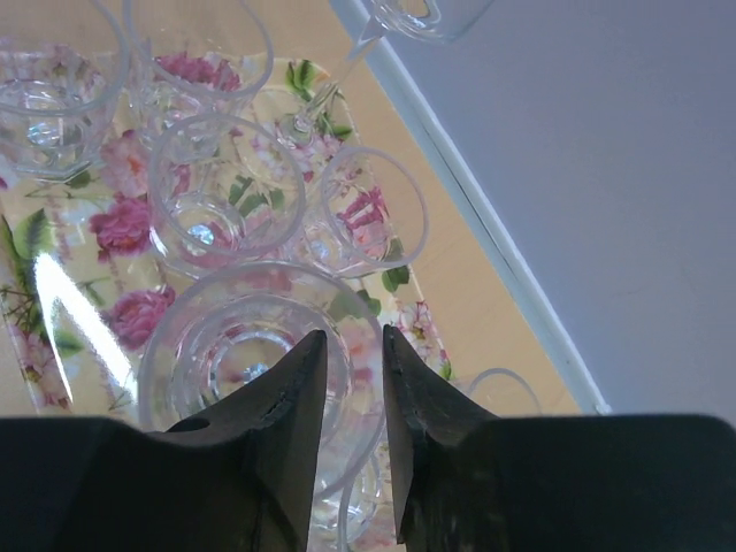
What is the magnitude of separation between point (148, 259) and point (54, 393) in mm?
73

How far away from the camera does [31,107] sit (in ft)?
0.712

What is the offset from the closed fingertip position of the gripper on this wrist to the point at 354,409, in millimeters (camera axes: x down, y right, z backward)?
(53, -3, -104)

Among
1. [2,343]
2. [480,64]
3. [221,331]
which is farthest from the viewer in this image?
[480,64]

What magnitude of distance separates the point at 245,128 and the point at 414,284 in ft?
0.476

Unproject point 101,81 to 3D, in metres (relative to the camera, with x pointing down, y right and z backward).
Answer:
(-0.105, -0.142, -0.237)

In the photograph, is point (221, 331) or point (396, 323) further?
point (396, 323)

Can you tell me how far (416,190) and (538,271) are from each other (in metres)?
0.138

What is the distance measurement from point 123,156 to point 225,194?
0.054 meters

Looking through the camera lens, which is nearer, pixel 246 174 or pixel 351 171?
pixel 246 174

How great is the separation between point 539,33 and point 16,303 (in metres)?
0.338

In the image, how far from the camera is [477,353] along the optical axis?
1.108 ft

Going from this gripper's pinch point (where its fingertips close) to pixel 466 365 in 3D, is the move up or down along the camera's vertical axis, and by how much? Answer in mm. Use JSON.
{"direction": "down", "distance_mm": 43}

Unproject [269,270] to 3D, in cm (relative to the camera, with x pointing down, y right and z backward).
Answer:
(-0.5, -5.6, -25.6)

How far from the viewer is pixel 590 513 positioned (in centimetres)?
2.9

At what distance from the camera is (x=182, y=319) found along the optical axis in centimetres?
22.7

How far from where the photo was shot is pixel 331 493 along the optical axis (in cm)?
24.0

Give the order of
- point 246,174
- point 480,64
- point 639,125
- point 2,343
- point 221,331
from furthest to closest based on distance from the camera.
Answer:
point 480,64
point 639,125
point 246,174
point 221,331
point 2,343

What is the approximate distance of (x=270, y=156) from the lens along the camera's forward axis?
281mm

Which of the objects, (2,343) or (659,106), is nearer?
(2,343)

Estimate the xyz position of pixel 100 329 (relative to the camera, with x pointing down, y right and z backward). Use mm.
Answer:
(23, -124, -208)

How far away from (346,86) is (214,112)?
0.114 meters

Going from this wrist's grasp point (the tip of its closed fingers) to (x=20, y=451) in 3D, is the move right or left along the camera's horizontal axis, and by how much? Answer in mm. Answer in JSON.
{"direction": "left", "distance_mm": 20}

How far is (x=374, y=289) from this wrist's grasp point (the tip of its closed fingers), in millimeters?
150

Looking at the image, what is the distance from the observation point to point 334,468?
0.810 ft

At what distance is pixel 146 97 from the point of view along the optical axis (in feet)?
0.812

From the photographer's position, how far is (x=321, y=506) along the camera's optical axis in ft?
0.790
